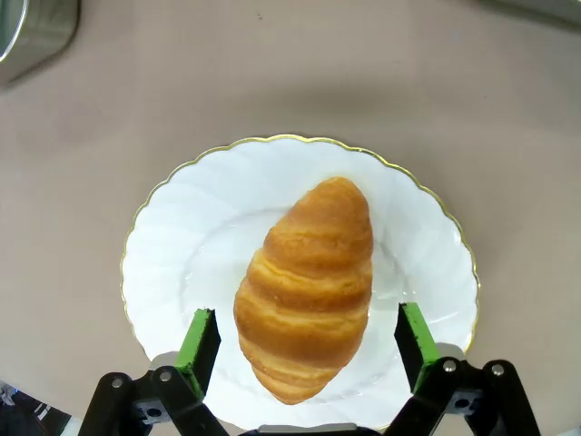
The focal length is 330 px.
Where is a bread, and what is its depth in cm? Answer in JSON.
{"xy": [303, 295], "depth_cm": 14.2}
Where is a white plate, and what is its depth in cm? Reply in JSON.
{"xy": [201, 226], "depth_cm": 17.5}
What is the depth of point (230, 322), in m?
0.198
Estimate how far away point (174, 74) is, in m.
0.159
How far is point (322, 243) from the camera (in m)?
0.139
